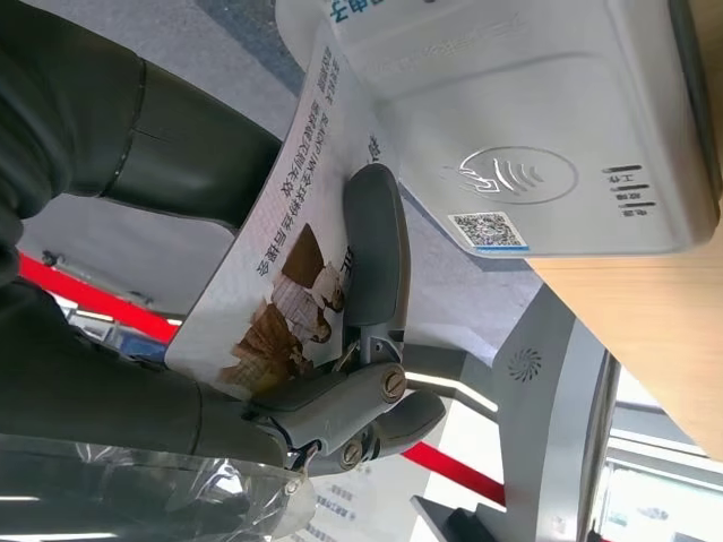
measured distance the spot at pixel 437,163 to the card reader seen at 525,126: 3.2 cm.
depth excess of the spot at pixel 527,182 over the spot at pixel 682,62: 3.5 cm.
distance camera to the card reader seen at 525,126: 12.3 cm.
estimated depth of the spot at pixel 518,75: 11.0 cm.
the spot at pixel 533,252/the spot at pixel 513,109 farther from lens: The spot at pixel 533,252.
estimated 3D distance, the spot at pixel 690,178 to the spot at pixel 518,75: 5.7 cm.
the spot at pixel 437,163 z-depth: 14.9 cm.
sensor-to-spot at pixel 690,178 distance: 12.7 cm.
